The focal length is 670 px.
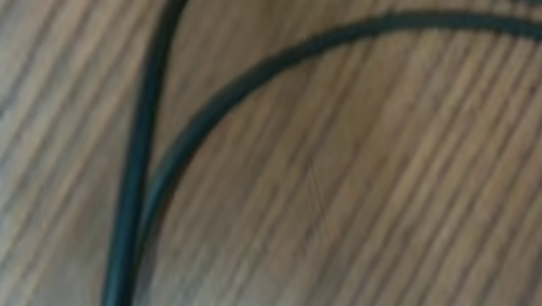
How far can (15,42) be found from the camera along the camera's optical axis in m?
0.155

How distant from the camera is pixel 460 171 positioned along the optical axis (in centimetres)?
17.6

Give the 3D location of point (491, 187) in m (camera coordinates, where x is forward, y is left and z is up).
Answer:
(0.177, -0.055, -0.009)

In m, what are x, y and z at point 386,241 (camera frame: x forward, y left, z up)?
(0.174, -0.029, -0.023)

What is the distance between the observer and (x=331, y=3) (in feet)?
0.553

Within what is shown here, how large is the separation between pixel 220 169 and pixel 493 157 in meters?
0.069

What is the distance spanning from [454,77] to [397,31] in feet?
0.060

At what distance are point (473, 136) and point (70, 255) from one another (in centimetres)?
10.5

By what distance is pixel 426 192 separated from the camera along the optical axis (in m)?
0.175

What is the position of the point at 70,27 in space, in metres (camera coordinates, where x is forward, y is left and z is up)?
(0.158, 0.048, 0.030)

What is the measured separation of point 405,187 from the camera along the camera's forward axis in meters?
0.174

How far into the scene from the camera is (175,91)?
6.40 inches

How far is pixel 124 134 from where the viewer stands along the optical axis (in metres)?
0.161

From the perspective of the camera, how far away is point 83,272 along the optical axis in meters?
0.161

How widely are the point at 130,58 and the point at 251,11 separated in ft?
0.102

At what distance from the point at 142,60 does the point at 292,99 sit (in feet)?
0.124

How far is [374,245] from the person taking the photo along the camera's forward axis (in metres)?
0.173

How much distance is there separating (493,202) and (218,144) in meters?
0.071

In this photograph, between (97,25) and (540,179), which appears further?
(540,179)
